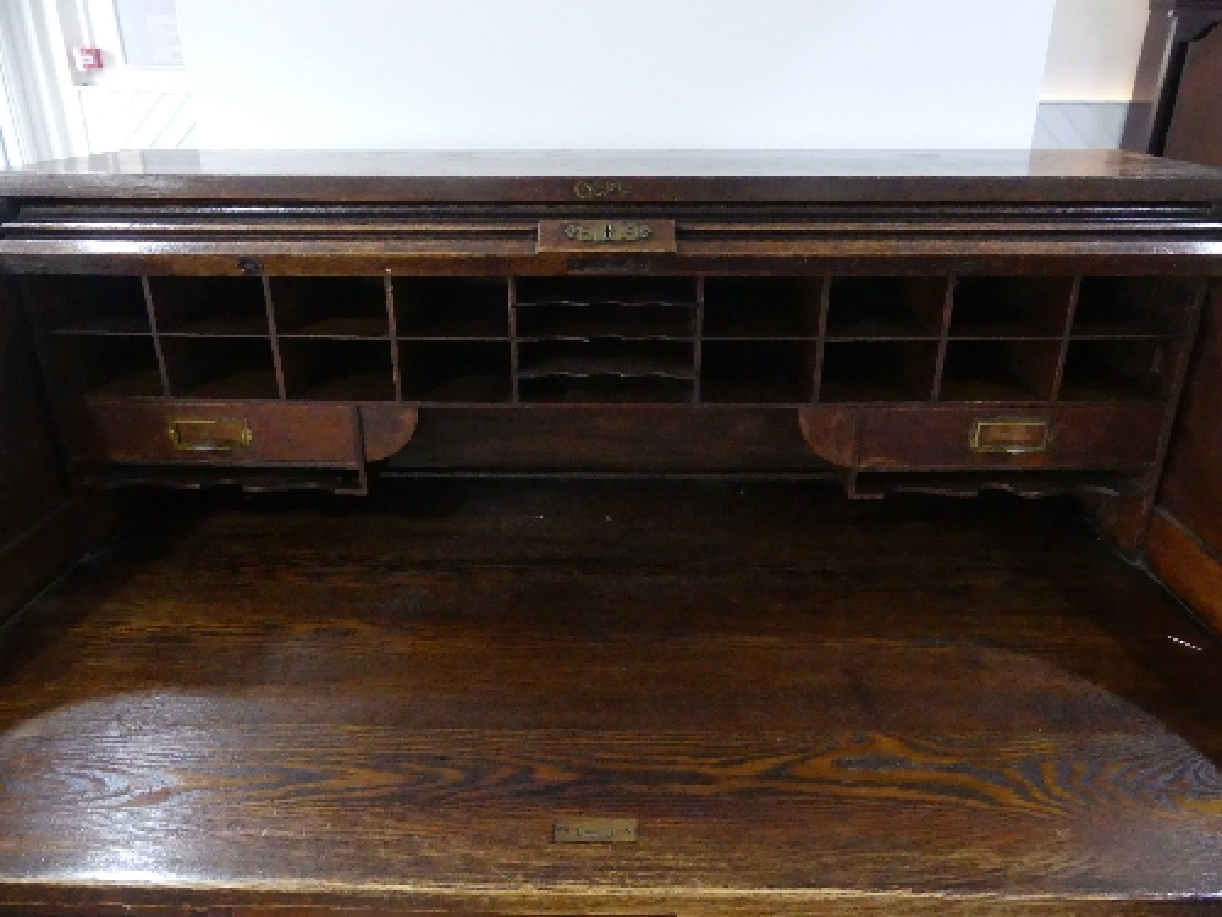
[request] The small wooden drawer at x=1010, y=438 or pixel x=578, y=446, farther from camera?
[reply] pixel x=578, y=446
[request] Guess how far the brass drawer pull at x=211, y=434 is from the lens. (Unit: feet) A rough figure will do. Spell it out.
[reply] five feet
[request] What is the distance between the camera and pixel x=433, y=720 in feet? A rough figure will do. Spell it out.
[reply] four feet
